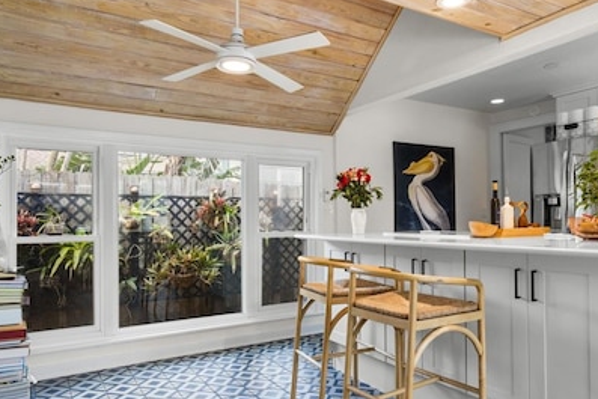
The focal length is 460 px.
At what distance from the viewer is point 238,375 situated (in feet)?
11.1

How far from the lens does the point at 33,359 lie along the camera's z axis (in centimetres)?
338

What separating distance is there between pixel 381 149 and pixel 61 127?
3033mm

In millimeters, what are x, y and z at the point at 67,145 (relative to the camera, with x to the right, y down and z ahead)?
(-1813, -416, 3664)

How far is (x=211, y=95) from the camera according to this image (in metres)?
3.92

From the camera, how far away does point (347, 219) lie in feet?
15.9

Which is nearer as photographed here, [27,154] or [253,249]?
[27,154]

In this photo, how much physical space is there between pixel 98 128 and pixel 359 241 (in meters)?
2.30

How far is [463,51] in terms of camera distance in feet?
10.9

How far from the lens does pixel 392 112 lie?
506 centimetres

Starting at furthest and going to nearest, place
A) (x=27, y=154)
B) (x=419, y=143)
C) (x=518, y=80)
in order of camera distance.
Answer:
(x=419, y=143) > (x=518, y=80) > (x=27, y=154)

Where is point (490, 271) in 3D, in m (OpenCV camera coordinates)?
(0.95, 0.36, 2.27)

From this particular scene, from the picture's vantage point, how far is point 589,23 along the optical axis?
2.57m

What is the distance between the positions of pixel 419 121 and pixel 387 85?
53.6 inches

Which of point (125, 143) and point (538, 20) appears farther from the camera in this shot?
point (125, 143)

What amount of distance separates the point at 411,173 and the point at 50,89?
347cm

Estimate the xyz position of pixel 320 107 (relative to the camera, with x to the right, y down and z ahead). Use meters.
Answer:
(0.20, -0.86, 4.42)

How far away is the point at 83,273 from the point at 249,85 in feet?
6.71

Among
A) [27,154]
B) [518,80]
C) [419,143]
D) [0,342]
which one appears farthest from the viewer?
[419,143]

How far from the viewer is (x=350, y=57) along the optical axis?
158 inches

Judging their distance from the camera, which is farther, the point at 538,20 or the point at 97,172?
the point at 97,172

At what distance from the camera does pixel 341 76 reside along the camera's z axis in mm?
4154

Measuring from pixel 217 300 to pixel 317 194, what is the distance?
1.43 m
